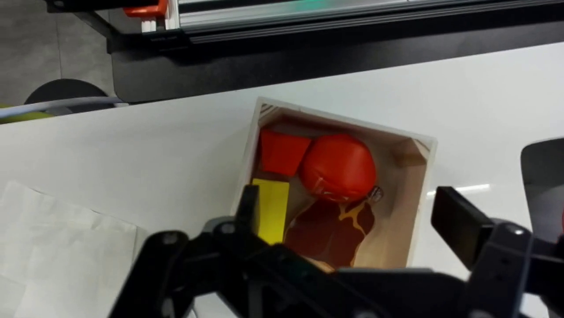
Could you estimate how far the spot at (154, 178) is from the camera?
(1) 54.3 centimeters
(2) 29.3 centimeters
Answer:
2
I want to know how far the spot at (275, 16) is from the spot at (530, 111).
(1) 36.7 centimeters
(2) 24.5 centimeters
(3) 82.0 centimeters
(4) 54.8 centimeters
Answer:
2
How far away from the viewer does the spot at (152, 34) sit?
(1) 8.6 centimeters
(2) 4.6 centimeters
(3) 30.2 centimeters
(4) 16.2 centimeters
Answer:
3
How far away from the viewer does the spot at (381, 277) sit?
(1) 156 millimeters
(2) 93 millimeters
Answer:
2
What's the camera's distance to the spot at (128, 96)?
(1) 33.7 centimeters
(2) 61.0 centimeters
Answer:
1
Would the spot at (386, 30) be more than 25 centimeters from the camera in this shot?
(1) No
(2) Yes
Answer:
2
